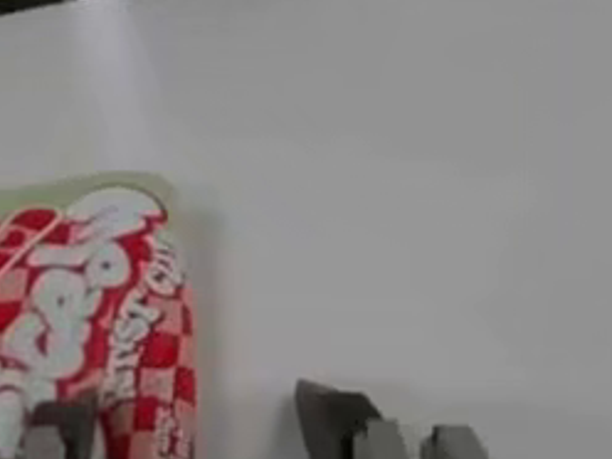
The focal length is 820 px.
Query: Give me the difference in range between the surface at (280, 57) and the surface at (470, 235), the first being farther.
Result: Depth difference is 0.131 meters.
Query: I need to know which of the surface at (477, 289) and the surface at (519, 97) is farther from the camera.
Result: The surface at (519, 97) is further.
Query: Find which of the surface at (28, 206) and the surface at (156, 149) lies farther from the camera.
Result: The farther one is the surface at (156, 149).
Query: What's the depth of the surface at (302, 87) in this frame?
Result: Somewhere near 0.393 meters.
